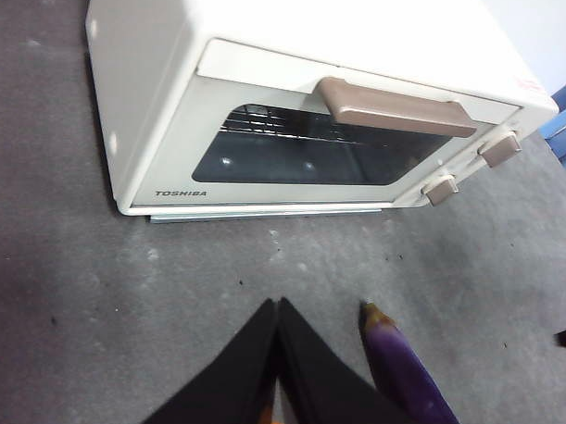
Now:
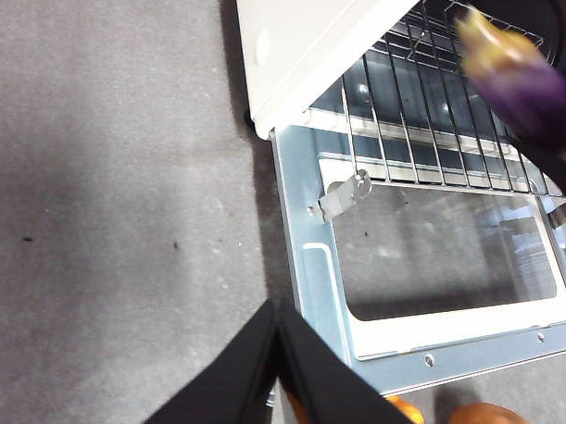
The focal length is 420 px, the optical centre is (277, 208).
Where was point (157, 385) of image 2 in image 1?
out of view
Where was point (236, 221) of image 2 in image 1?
[112, 290]
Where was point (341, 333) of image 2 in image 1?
hidden
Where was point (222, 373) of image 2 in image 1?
on the gripper
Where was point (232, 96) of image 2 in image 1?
[104, 184]
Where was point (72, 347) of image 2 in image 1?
out of view
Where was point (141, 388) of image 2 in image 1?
out of view
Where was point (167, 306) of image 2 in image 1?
[46, 375]
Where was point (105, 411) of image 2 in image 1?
out of view
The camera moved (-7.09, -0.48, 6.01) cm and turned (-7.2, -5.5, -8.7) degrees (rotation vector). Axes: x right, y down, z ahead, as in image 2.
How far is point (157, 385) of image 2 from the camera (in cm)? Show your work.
Same point in image 1: out of view, so can't triangulate
Depth ≈ 21.7 cm
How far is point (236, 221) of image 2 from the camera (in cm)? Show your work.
Same point in image 1: (112, 290)
Lens distortion: small
Without the rotation = (112, 290) rotated by (7.2, 5.5, 8.7) degrees = (153, 213)
Parallax in x = 153 − 236 = -83 px
Pixels from centre = 153 − 277 = -124 px
Depth = (focal length × move right − pixels from centre × move ahead) ÷ parallax = (420 × (-7.09) − (-124) × 6.01) ÷ (-83) = (-2977.8 − (-745.24)) ÷ (-83) = -2232.56 ÷ (-83) = 26.9 cm
